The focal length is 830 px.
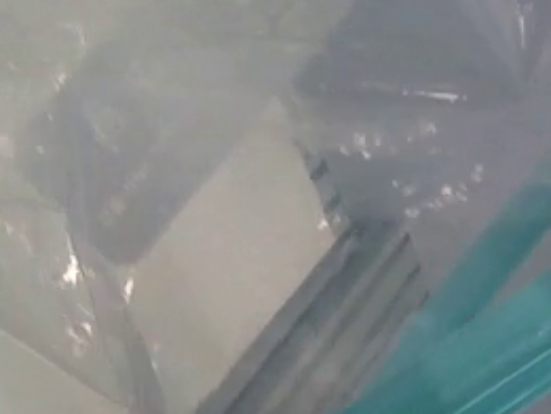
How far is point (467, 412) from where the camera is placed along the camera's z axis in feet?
0.355

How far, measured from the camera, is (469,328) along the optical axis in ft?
0.365

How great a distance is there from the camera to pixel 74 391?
16.63 inches

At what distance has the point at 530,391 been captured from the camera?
0.358 feet

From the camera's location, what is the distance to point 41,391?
405mm

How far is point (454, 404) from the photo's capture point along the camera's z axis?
0.108 metres

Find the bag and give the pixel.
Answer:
(15, 62)
